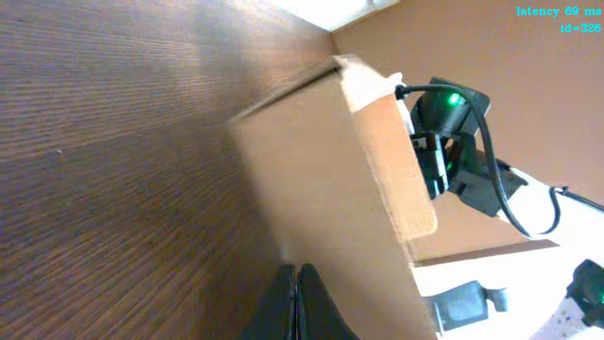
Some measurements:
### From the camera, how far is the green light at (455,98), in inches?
13.4 inches

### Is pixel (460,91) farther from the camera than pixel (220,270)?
yes

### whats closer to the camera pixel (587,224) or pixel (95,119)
pixel (95,119)

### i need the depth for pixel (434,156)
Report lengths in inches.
12.0 inches

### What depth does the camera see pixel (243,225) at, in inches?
9.6 inches

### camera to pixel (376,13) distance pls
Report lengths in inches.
32.7 inches

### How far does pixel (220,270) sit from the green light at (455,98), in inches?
11.9 inches

